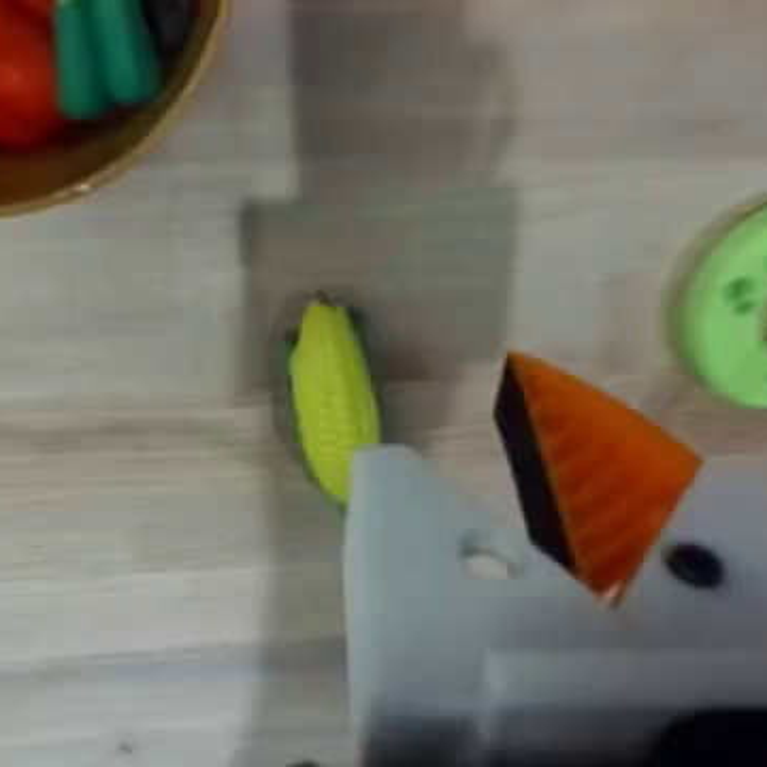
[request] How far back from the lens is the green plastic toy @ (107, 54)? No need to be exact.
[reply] It's 9 inches away.
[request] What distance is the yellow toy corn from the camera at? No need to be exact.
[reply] The yellow toy corn sits about 12 inches away.
